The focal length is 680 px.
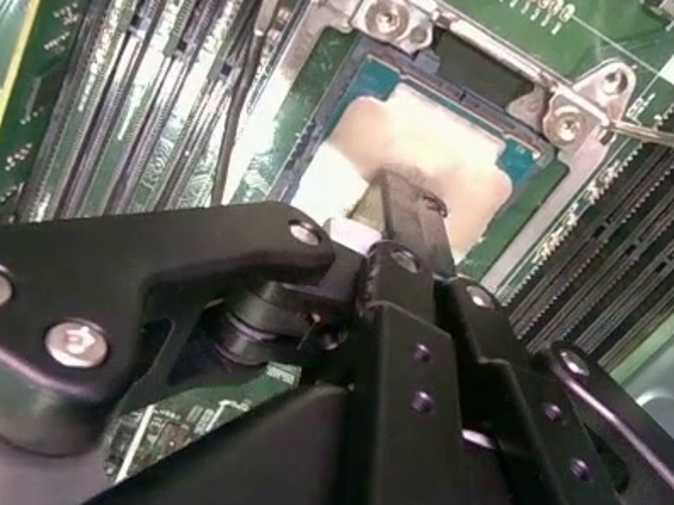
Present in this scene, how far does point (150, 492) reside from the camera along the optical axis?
0.207 feet

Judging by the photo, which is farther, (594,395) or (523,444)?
(594,395)

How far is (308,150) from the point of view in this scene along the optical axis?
153 millimetres

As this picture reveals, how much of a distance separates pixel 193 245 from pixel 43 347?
0.031 meters

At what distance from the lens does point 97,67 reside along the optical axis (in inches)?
5.84

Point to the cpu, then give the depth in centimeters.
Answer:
(433,138), 14.9 centimeters

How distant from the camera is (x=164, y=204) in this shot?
0.546 ft

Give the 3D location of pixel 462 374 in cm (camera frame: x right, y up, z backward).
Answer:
(2.0, -2.0, -10.8)

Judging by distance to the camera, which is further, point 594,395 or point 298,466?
point 594,395

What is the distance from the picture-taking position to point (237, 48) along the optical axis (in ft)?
0.480

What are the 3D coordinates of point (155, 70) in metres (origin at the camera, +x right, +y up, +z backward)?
(-0.040, 0.040, -0.149)

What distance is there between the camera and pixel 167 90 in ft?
0.496

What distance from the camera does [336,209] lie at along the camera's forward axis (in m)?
0.159

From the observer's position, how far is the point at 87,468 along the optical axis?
0.069m

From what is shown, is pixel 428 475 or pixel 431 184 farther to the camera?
pixel 431 184

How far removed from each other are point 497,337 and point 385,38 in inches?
2.62

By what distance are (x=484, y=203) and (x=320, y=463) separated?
9.5 cm

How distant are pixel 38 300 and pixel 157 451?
153 mm
